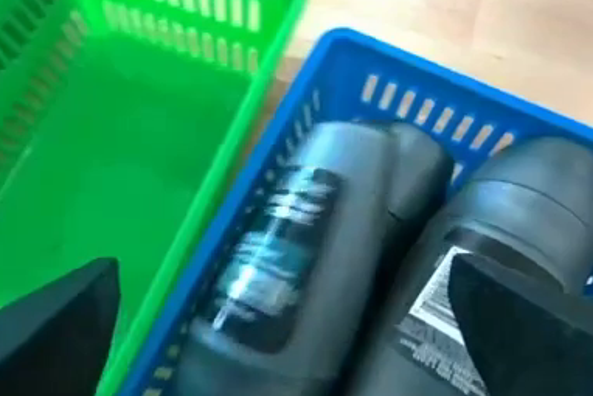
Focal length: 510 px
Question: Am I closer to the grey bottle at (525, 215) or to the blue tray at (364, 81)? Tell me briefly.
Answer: The grey bottle is nearer.

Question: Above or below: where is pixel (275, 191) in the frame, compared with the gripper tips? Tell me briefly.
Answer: Pixel (275, 191) appears above the gripper tips in the frame.

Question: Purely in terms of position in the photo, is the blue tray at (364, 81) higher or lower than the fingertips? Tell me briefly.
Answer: The blue tray at (364, 81) is higher in the photo.

